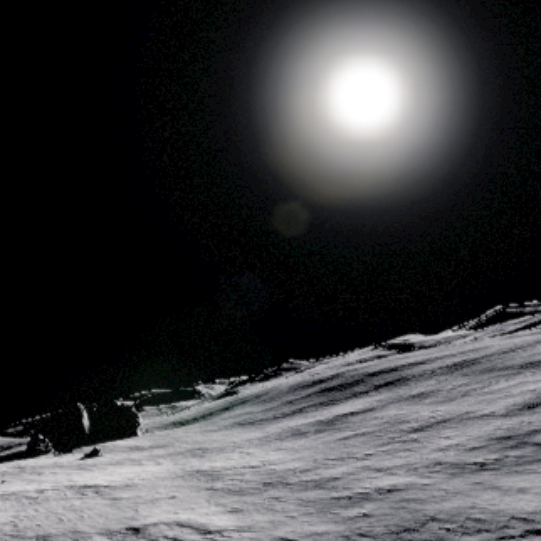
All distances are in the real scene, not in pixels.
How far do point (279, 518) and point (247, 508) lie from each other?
11.5 ft

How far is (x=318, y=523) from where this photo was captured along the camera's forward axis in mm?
27225

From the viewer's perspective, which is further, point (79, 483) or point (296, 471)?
point (79, 483)

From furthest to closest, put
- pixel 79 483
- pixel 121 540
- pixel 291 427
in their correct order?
pixel 291 427 > pixel 79 483 > pixel 121 540

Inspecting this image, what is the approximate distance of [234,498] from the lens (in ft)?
114

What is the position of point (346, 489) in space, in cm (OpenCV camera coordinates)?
(448, 1299, 3195)

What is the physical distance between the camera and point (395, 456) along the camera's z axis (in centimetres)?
3788

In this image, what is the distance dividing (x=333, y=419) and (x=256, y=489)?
3330 centimetres

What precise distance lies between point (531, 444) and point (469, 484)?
7.13 metres

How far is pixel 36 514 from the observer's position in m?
34.3

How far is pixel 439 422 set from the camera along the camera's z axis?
46.6 m

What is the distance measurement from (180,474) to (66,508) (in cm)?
1236

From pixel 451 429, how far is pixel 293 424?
3411 cm

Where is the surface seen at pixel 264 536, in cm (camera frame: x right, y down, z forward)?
(-29, 1321, 2686)

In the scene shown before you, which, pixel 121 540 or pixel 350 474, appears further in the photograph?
pixel 350 474

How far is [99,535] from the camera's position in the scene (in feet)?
97.9

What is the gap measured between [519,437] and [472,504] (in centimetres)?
1176

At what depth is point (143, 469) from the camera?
52.8 metres

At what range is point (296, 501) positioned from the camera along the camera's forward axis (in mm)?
31690

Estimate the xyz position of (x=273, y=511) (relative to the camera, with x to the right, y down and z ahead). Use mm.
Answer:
(139, 13620, 30535)

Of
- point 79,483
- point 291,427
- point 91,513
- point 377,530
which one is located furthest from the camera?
point 291,427

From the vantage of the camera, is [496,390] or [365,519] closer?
[365,519]

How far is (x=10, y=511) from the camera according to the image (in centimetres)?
3543
